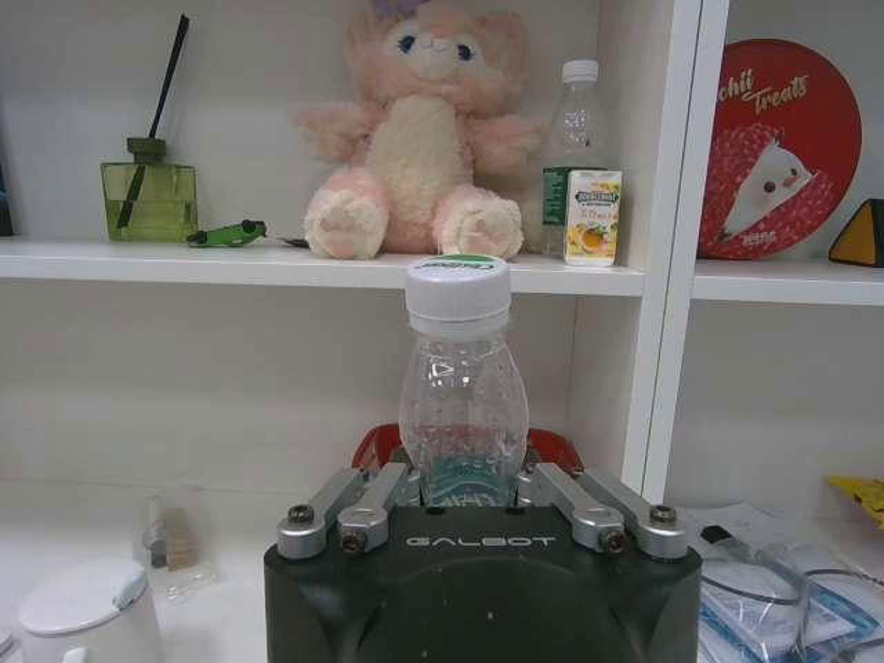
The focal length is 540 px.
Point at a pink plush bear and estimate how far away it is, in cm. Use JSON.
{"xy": [437, 75], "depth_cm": 51.5}
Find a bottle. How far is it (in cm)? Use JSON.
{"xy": [575, 137], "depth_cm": 48.9}
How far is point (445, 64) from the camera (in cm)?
51.2
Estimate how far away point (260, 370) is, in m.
0.71
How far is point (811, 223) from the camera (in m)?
0.56
